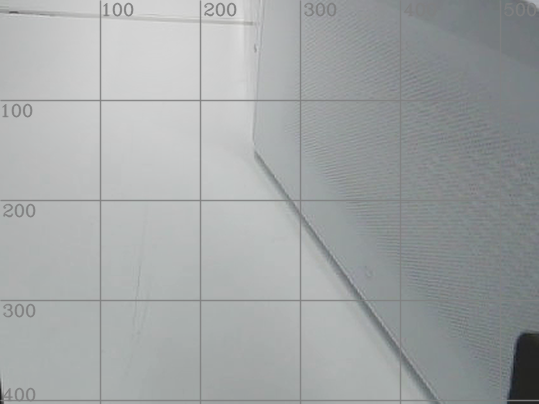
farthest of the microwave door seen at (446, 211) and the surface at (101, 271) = surface at (101, 271)
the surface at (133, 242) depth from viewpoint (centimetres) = 41
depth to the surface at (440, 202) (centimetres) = 30
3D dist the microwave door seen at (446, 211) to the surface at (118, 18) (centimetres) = 39
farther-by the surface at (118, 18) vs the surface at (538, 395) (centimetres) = 50
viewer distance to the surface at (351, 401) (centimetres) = 34
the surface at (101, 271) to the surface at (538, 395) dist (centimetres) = 31
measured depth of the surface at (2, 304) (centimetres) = 37
